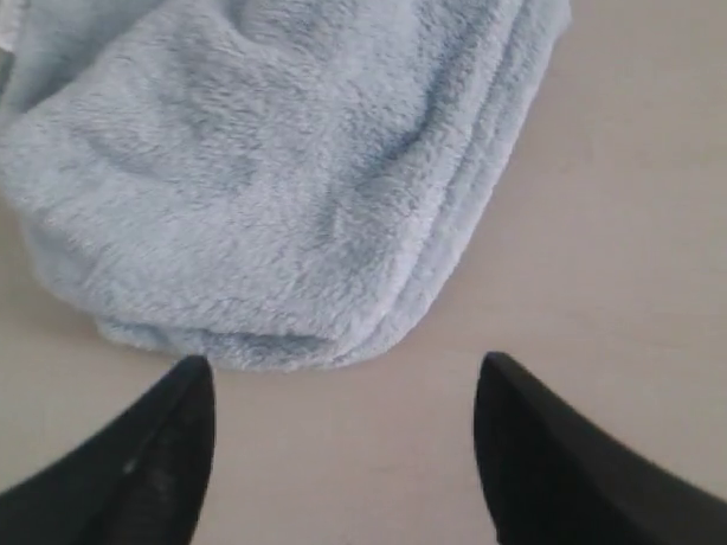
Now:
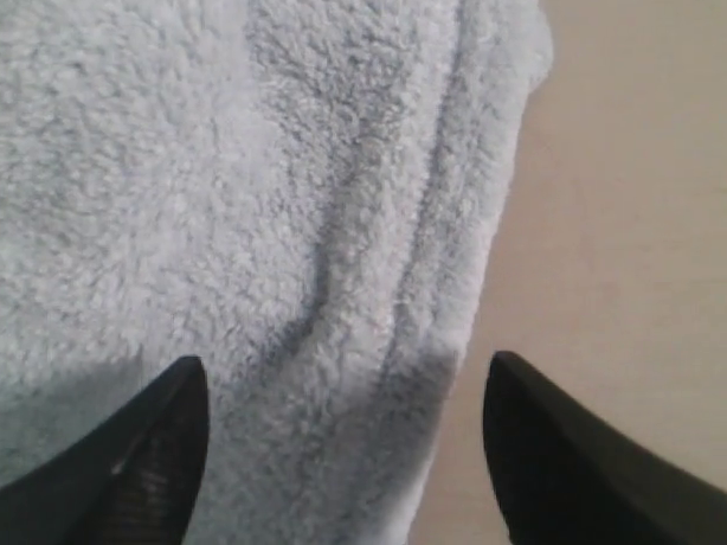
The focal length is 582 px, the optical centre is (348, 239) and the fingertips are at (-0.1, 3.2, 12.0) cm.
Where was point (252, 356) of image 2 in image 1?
[379, 151]
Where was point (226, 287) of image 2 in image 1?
[378, 101]
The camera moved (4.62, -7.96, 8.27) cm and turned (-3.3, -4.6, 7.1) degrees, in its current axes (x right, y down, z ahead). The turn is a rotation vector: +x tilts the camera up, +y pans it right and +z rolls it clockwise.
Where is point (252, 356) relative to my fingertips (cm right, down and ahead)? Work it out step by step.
Match in image 1: (379, 151)
Lens distortion: small
Corrected for the turn = (379, 151) rotated by (3.3, 4.6, -7.1) degrees = (413, 110)
Disparity in y = 110 - 356 = -246 px
Pixels from centre = 110 - 239 = -129 px
Depth = (focal length · move down - pixels from centre · move ahead) / disparity = (582 · (-7.96) - (-129) · 8.27) / (-246) = (-4632.72 - (-1066.83)) / (-246) = -3565.89 / (-246) = 14.5 cm
Right of the camera = (x - centre x) · depth / focal length = (252 - 348) · 14.5 / 582 = -2.4 cm
Down from the camera = (y - centre y) · depth / focal length = (356 - 239) · 14.5 / 582 = 2.9 cm
From the fingertips = (right, down, depth) - fingertips = (-2.4, 2.9, 14.5) - (-0.1, 3.2, 12.0) = (-2.3, -0.3, 2.5) cm
Between the fingers? no
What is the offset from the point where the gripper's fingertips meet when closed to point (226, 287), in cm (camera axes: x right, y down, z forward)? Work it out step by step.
Match in image 1: (378, 101)
Lens distortion: small
Corrected for the turn = (378, 101) rotated by (3.3, 4.6, -7.1) degrees = (406, 58)
Disparity in y = 58 - 287 = -229 px
Pixels from centre = 58 - 239 = -181 px
Depth = (focal length · move down - pixels from centre · move ahead) / disparity = (582 · (-7.96) - (-181) · 8.27) / (-229) = (-4632.72 - (-1496.87)) / (-229) = -3135.85 / (-229) = 13.7 cm
Right of the camera = (x - centre x) · depth / focal length = (226 - 348) · 13.7 / 582 = -2.9 cm
Down from the camera = (y - centre y) · depth / focal length = (287 - 239) · 13.7 / 582 = 1.1 cm
From the fingertips = (right, down, depth) - fingertips = (-2.9, 1.1, 13.7) - (-0.1, 3.2, 12.0) = (-2.8, -2.1, 1.7) cm
Between the fingers? no
